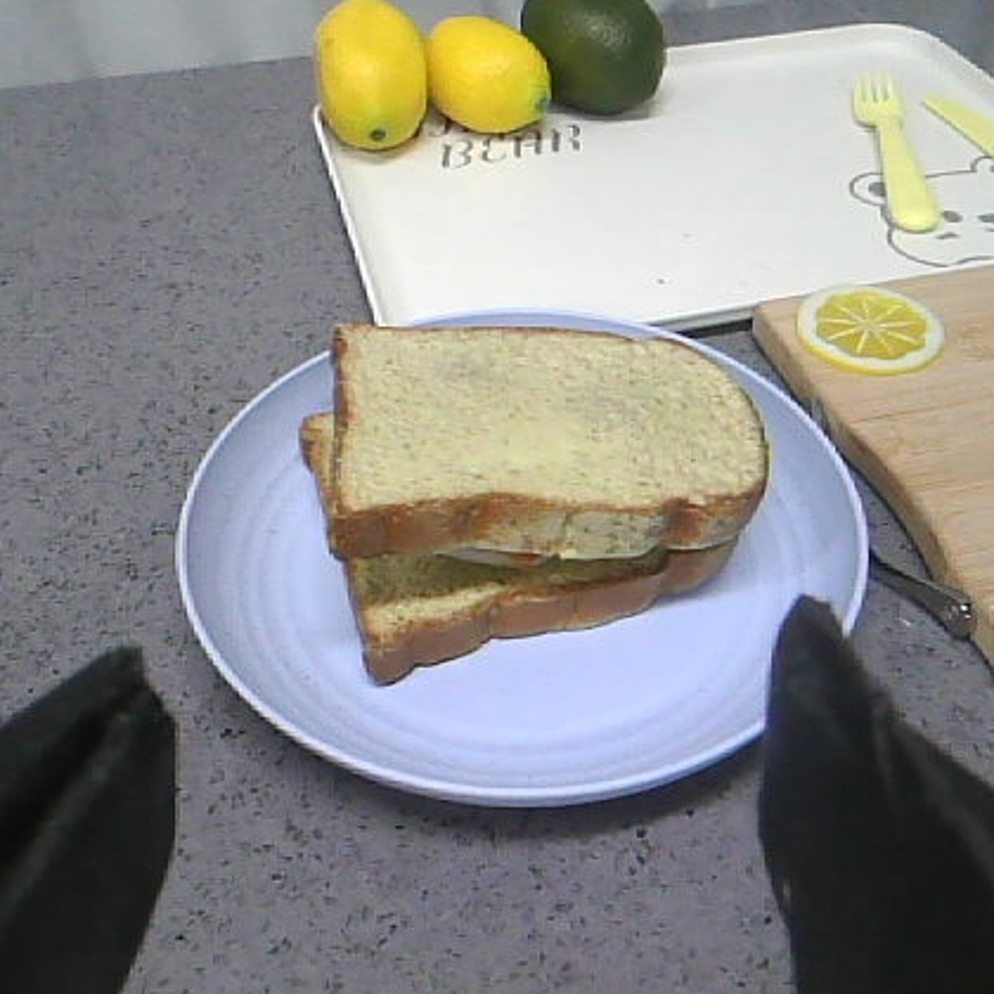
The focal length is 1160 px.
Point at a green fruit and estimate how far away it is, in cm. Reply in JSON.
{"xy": [597, 31], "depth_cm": 62.0}
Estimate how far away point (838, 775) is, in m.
0.10
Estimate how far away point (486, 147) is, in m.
0.64
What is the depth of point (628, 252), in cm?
55.4
